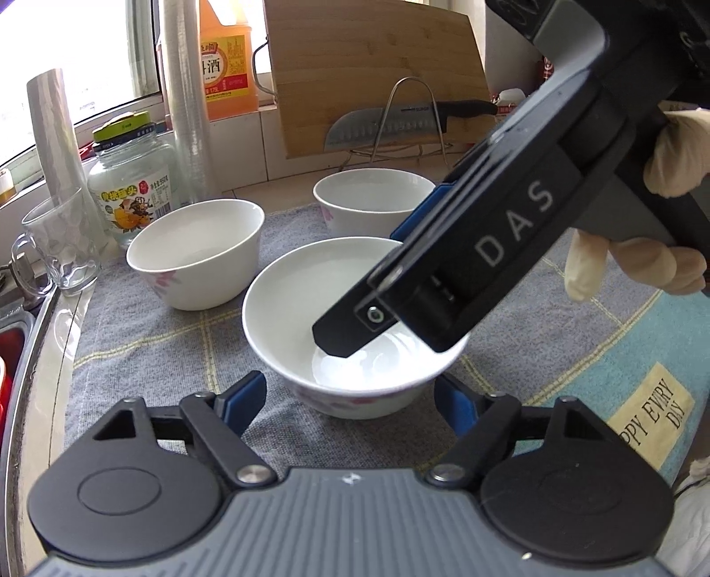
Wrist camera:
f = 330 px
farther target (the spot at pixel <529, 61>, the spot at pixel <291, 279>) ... spot at pixel <529, 61>
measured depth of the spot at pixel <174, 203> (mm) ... 341
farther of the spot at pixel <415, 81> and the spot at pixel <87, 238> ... spot at pixel <415, 81>
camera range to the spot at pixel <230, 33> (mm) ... 316
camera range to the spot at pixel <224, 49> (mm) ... 325
